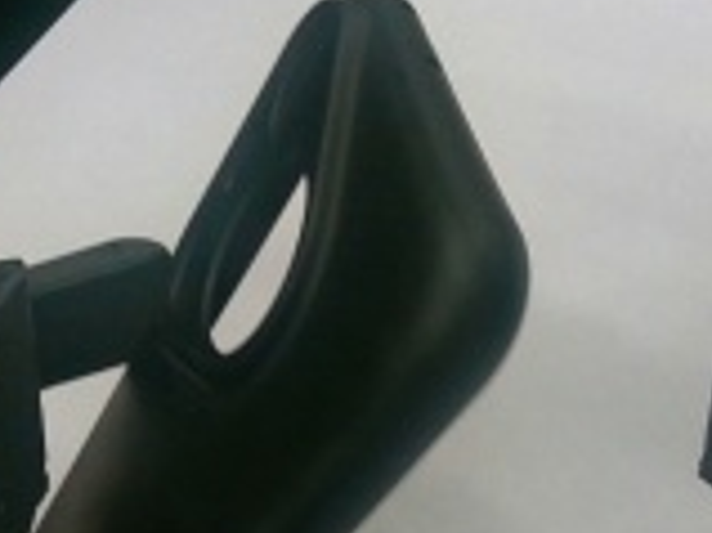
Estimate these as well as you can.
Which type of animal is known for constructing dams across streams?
Beavers are known for constructing dams across streams.
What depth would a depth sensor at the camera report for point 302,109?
14.2 cm
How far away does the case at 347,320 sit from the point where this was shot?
10.4 cm
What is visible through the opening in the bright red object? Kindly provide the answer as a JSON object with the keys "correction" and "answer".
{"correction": "The object with the opening is black or very dark, not bright red.", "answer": "The pale background is visible through the opening."}
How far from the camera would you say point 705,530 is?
21.1 cm
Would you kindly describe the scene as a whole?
A dark, case-like object with rounded corners and an elongated cut-out is seen at an angle, with a dark, blocky part touching or overlapping its left side. The background is a plain, pale grey surface, and small portions of other dark items appear at the upper left corner and the right edge. The image is somewhat blurred.
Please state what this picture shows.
The picture shows a close view of a dark, smooth object with rounded corners and an elongated opening, resembling a phone case, against a pale background.
